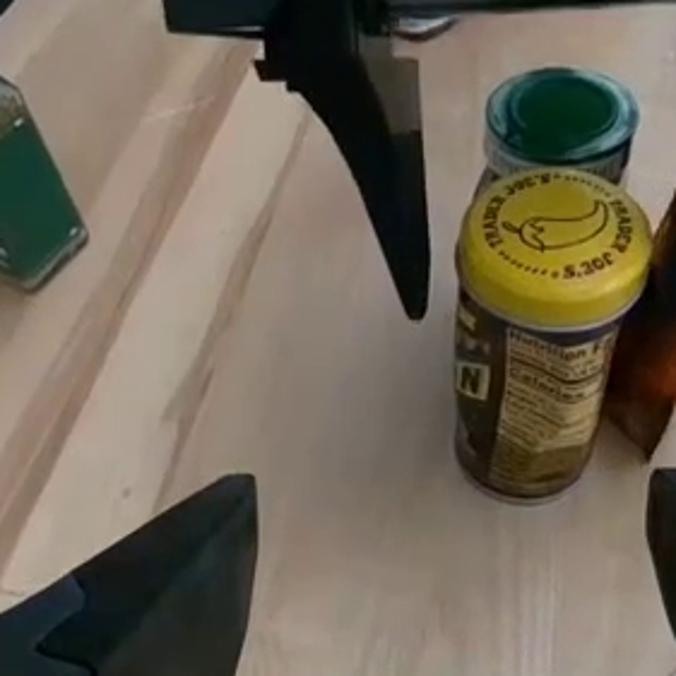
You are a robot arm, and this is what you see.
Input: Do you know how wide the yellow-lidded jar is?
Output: About 4.2 centimeters.
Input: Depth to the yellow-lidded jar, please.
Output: The yellow-lidded jar sits about 19.3 centimeters away.
